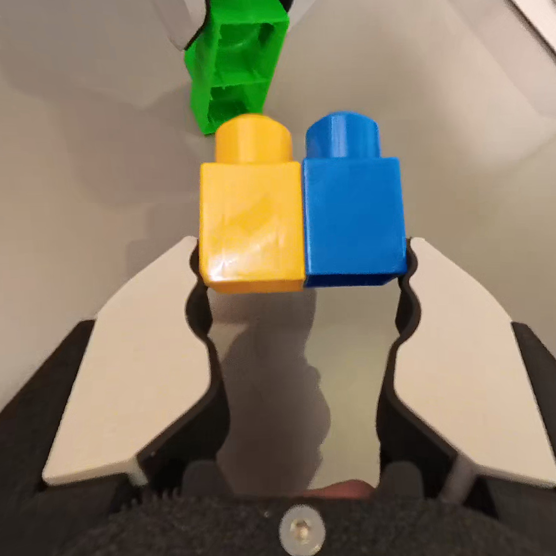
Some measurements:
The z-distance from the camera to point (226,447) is 155 mm.
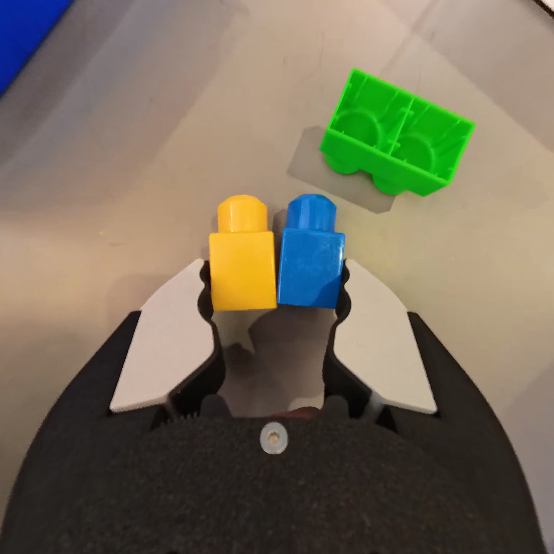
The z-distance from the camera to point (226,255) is 114 mm.
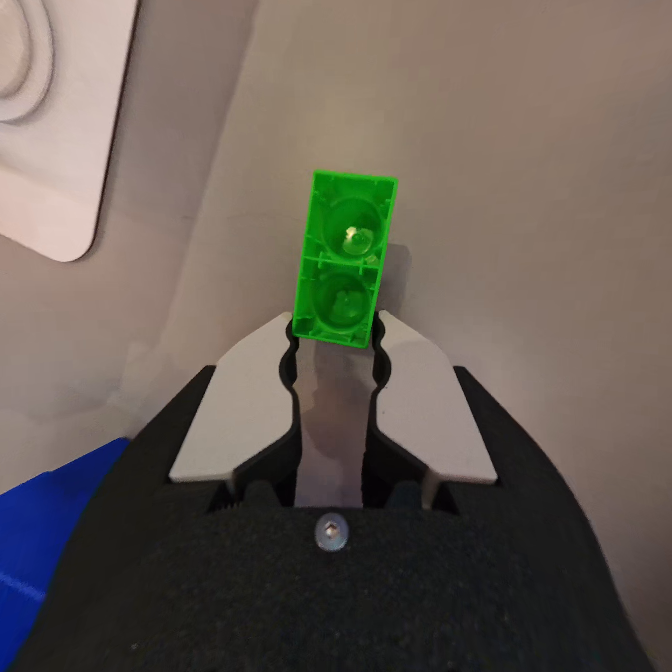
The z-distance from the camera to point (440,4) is 137 mm.
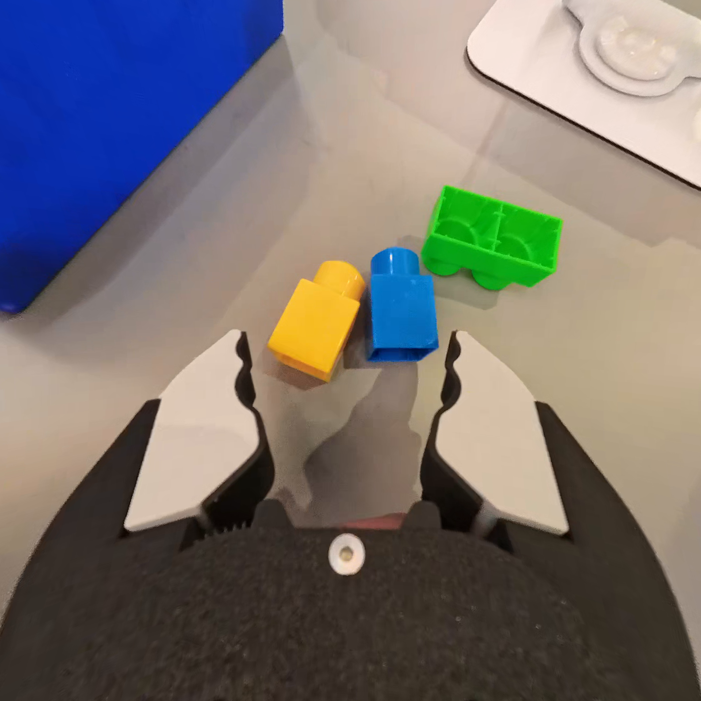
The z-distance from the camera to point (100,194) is 163 mm.
